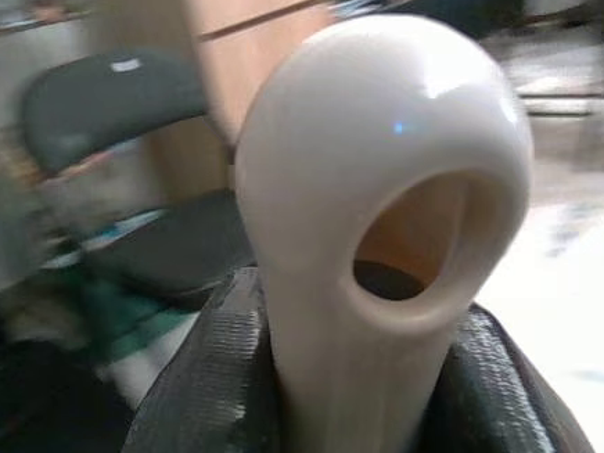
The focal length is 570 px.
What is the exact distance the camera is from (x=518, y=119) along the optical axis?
71mm

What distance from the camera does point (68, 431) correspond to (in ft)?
2.814

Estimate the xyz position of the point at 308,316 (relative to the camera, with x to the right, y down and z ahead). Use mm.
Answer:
(1, 10, 60)

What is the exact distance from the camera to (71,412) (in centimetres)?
88.9

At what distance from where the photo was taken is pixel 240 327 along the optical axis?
0.072 meters

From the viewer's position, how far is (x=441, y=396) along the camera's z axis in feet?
0.235

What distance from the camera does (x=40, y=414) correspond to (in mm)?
900

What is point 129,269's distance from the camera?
3.024 ft

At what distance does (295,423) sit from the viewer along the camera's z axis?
0.070 m

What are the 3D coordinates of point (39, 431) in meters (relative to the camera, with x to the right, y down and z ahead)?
(-0.416, 0.325, 0.873)

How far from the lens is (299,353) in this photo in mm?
63

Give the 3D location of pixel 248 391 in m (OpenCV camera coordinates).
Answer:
(-0.006, 0.019, 0.065)
